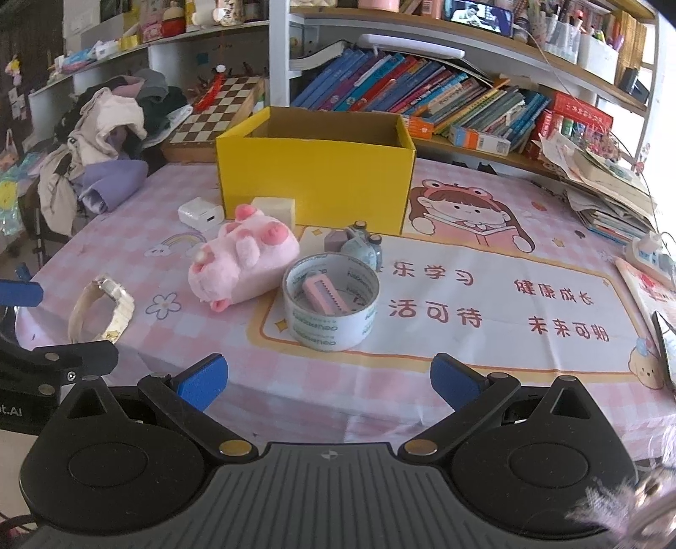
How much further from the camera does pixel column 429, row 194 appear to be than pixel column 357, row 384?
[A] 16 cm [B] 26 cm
B

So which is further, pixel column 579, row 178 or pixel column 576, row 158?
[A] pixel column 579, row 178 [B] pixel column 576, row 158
B

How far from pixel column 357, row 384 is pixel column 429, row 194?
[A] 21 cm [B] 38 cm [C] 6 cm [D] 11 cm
B

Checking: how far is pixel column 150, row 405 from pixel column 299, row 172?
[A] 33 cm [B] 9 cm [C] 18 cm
A

